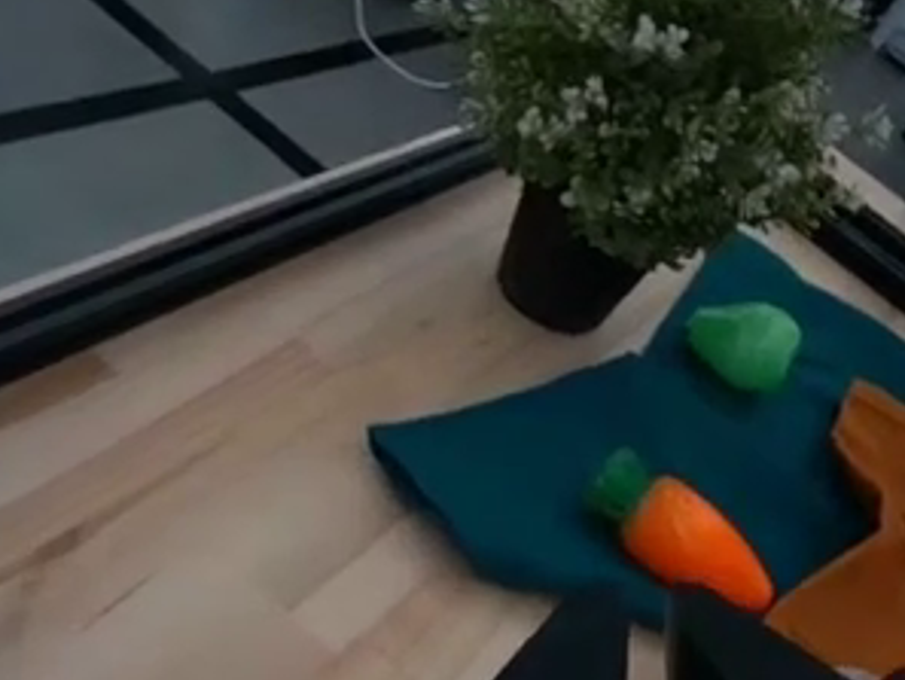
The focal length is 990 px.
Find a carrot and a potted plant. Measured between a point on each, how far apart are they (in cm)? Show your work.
Carrot: pixel (684, 541), depth ≈ 40.6 cm
Potted plant: pixel (662, 22), depth ≈ 39.2 cm
Difference across the image ≈ 20.8 cm
Depth difference = 40.6 - 39.2 = 1.4 cm
Total distance = sqrt(difference across the image^2 + depth difference^2) = sqrt(20.8^2 + 1.4^2) = 20.8 cm
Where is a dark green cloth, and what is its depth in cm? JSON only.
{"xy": [495, 465], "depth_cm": 42.3}
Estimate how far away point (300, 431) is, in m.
0.401
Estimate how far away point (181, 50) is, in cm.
220.0
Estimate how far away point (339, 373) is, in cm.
43.3
